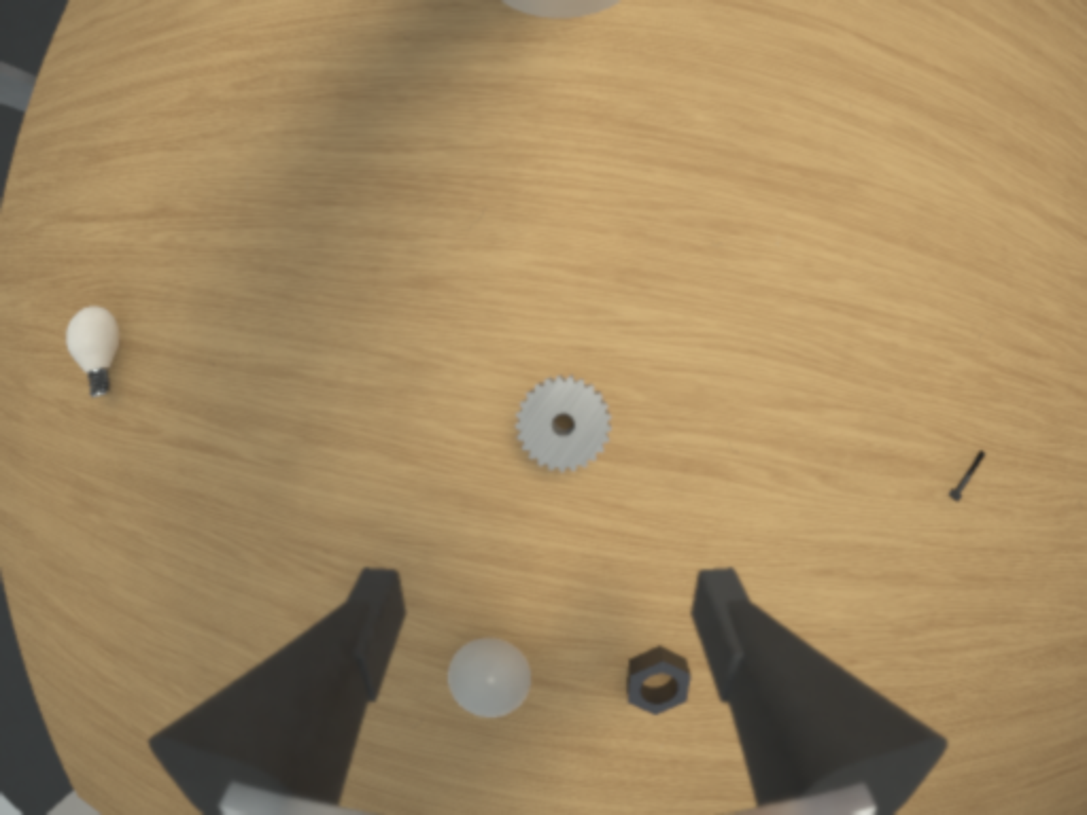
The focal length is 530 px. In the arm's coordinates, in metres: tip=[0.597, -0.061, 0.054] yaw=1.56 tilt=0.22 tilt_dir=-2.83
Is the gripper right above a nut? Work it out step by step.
Nut: pixel (657, 695)
Spot straight below the gripper: (567, 473)
Gap right in the picture ≈ 0.051 m
Gap up in the picture ≈ -0.124 m
Picture right, in the arm's axes = (cos(yaw), sin(yaw)) = (cos(1.56), sin(1.56)) = (0.011, 1.000)
Picture up, in the arm's axes = (-sin(yaw), cos(yaw)) = (-1.000, 0.011)
Move = gap right · picture right + gap up · picture up = 0.051 · (0.011, 1.000) + (-0.124) · (-1.000, 0.011) = (0.125, 0.050) m
Goal = tip + move = (0.597, -0.061) + (0.125, 0.050) = (0.722, -0.011) m
Distance to move = √(0.125² + 0.050²) = 0.135 m
Lined up (within 0.02 m)? 0.135 ≥ 0.02, so no
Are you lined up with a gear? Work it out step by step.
Gear: pixel (563, 402)
Spot straight below the gripper: (567, 473)
Gap right in the picture ≈ -0.001 m
Gap up in the picture ≈ 0.037 m
Picture right, in the arm's axes = (cos(yaw), sin(yaw)) = (cos(1.56), sin(1.56)) = (0.011, 1.000)
Picture up, in the arm's axes = (-sin(yaw), cos(yaw)) = (-1.000, 0.011)
Move = gap right · picture right + gap up · picture up = -0.001 · (0.011, 1.000) + 0.037 · (-1.000, 0.011) = (-0.037, -0.001) m
Goal = tip + move = (0.597, -0.061) + (-0.037, -0.001) = (0.560, -0.062) m
Distance to move = √((-0.037)² + (-0.001)²) = 0.037 m
Lined up (within 0.02 m)? 0.037 ≥ 0.02, so no
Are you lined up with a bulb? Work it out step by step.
Bulb: pixel (94, 347)
Spot straight below the gripper: (567, 473)
Gap right in the picture ≈ -0.287 m
Gap up in the picture ≈ 0.069 m
Picture right, in the arm's axes = (cos(yaw), sin(yaw)) = (cos(1.56), sin(1.56)) = (0.011, 1.000)
Picture up, in the arm's axes = (-sin(yaw), cos(yaw)) = (-1.000, 0.011)
Move = gap right · picture right + gap up · picture up = -0.287 · (0.011, 1.000) + 0.069 · (-1.000, 0.011) = (-0.072, -0.286) m
Goal = tip + move = (0.597, -0.061) + (-0.072, -0.286) = (0.525, -0.347) m
Distance to move = √((-0.072)² + (-0.286)²) = 0.295 m
Lined up (within 0.02 m)? 0.295 ≥ 0.02, so no
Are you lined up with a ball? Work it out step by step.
Ball: pixel (489, 678)
Spot straight below the gripper: (567, 473)
Gap right in the picture ≈ -0.035 m
Gap up in the picture ≈ -0.094 m
Picture right, in the arm's axes = (cos(yaw), sin(yaw)) = (cos(1.56), sin(1.56)) = (0.011, 1.000)
Picture up, in the arm's axes = (-sin(yaw), cos(yaw)) = (-1.000, 0.011)
Move = gap right · picture right + gap up · picture up = -0.035 · (0.011, 1.000) + (-0.094) · (-1.000, 0.011) = (0.094, -0.036) m
Goal = tip + move = (0.597, -0.061) + (0.094, -0.036) = (0.691, -0.097) m
Distance to move = √(0.094² + (-0.036)²) = 0.101 m
Lined up (within 0.02 m)? 0.101 ≥ 0.02, so no
